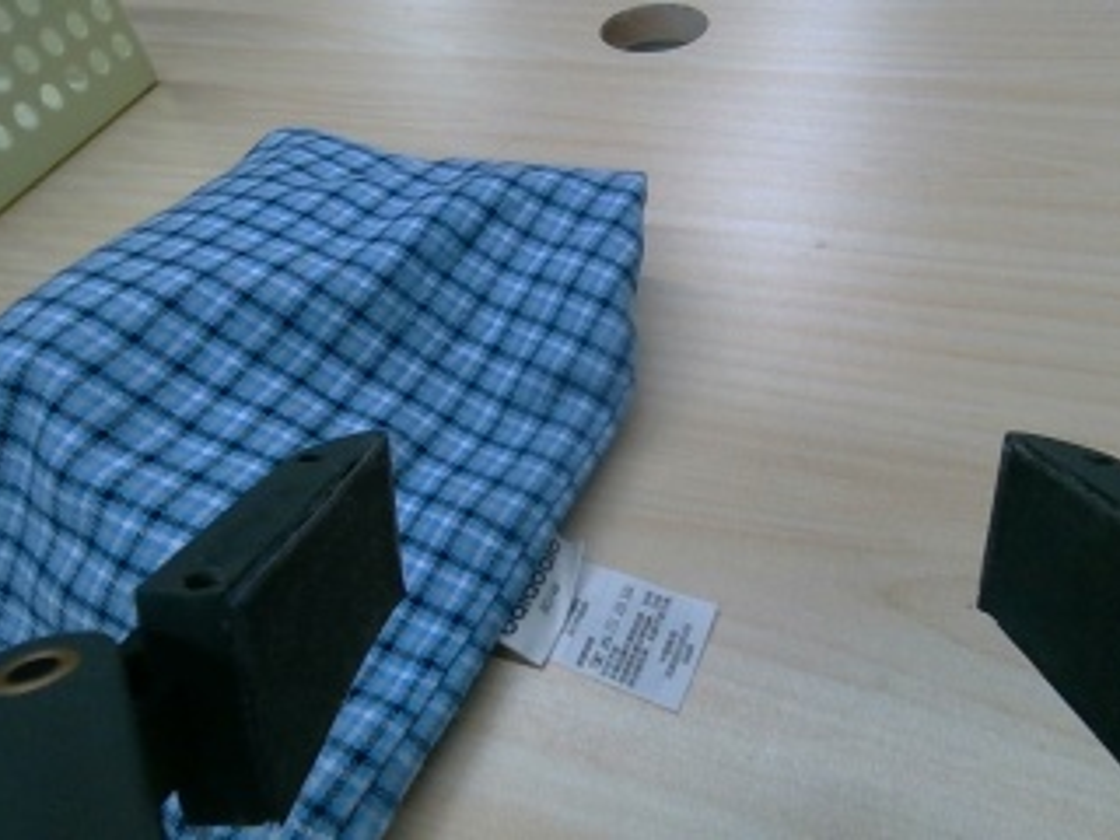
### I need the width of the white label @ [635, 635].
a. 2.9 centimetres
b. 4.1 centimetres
a. 2.9 centimetres

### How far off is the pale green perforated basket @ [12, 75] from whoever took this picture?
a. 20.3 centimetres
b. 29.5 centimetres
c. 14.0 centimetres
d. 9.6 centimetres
b. 29.5 centimetres

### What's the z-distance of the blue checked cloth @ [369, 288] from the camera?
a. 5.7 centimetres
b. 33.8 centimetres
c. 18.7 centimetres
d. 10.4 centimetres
c. 18.7 centimetres

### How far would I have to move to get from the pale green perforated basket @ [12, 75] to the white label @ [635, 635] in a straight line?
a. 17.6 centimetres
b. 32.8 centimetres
b. 32.8 centimetres

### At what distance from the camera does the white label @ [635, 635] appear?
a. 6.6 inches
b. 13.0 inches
a. 6.6 inches

